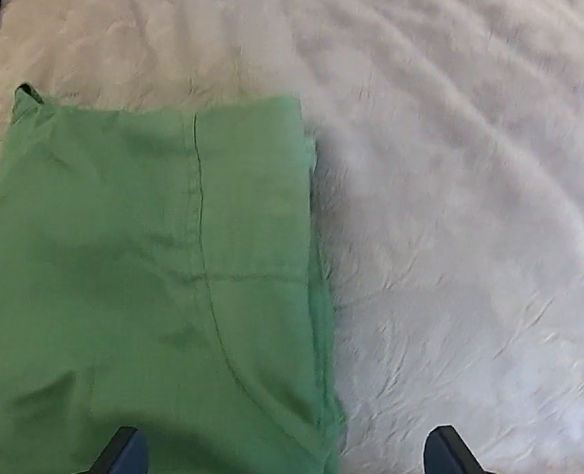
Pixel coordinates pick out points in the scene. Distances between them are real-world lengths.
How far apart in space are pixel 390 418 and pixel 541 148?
230 mm

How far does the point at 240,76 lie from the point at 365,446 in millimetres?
284

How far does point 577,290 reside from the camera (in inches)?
9.29

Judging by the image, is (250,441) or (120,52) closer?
(250,441)

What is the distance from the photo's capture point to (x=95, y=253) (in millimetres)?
241

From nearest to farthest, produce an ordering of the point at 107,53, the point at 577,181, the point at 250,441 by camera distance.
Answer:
the point at 250,441, the point at 577,181, the point at 107,53

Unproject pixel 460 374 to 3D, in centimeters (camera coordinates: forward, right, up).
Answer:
(22.4, 10.1, -7.8)

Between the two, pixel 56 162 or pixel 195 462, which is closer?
pixel 195 462

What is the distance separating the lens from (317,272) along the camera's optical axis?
23.5cm

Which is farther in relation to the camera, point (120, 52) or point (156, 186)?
point (120, 52)

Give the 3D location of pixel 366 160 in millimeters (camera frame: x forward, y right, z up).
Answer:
(283, 50, 54)

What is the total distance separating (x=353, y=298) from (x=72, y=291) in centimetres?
17.4

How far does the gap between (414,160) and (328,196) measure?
0.218 ft

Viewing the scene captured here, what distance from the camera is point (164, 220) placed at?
0.243m

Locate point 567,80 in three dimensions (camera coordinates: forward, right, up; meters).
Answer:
(0.304, 0.247, 0.158)

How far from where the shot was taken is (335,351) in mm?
238

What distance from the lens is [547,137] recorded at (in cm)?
28.1

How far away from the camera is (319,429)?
19.5 centimetres

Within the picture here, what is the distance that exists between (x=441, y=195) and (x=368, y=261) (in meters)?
0.070

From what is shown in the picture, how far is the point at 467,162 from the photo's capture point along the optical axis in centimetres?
27.5

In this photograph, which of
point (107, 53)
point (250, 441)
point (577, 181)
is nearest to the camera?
point (250, 441)

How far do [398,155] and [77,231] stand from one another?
8.66 inches

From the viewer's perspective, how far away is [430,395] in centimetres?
22.1
